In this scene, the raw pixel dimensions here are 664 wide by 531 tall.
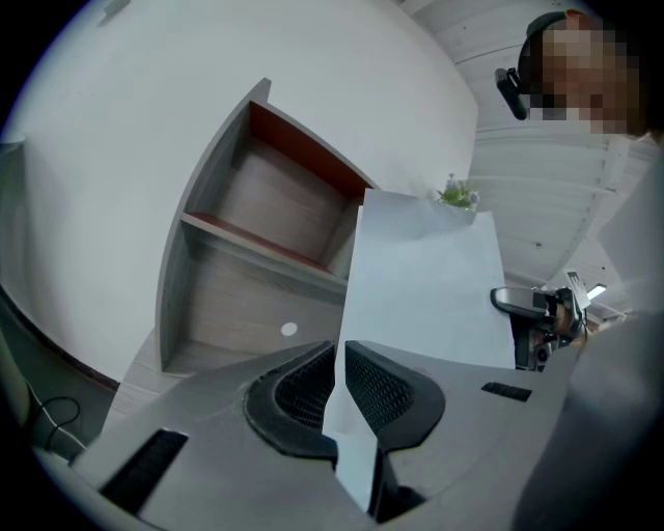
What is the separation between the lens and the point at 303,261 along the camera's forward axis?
30.7 centimetres

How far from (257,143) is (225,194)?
13.7cm

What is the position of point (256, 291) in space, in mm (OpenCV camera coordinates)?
(-201, 71, 376)

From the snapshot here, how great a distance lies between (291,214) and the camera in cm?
36.7

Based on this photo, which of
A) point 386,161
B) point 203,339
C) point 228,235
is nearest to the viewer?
point 228,235

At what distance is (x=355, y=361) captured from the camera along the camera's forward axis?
89 mm

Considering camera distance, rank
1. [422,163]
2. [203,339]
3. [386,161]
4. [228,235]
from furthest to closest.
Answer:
[422,163] → [386,161] → [203,339] → [228,235]

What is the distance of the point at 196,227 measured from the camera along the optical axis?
0.830 feet

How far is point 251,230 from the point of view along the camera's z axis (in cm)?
33.4

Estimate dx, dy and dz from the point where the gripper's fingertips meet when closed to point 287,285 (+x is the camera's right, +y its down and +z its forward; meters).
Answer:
(-0.134, 0.004, 0.301)

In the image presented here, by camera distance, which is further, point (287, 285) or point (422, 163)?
point (422, 163)

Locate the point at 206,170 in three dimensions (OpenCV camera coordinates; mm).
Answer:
(-198, -146, 181)

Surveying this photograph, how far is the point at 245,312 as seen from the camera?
0.375 m

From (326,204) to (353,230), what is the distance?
0.395 ft

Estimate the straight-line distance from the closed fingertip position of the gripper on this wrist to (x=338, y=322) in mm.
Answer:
448

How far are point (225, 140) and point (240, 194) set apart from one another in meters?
0.133

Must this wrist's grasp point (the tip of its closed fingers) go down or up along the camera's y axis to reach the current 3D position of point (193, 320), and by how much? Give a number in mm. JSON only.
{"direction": "down", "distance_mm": 93}

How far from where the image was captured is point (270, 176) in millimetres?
320

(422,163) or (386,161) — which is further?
(422,163)

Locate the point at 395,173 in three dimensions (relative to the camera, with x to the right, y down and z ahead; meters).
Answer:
(0.209, -0.312, 0.472)

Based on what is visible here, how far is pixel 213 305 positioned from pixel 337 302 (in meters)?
0.361

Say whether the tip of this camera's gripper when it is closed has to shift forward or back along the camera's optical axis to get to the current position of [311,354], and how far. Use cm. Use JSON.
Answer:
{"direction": "back", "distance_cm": 2.7}

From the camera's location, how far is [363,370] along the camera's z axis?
0.081 metres

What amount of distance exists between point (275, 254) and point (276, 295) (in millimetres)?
191

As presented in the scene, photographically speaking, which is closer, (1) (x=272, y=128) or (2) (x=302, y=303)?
(1) (x=272, y=128)

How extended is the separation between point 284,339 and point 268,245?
0.320m

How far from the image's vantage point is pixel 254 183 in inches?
12.15
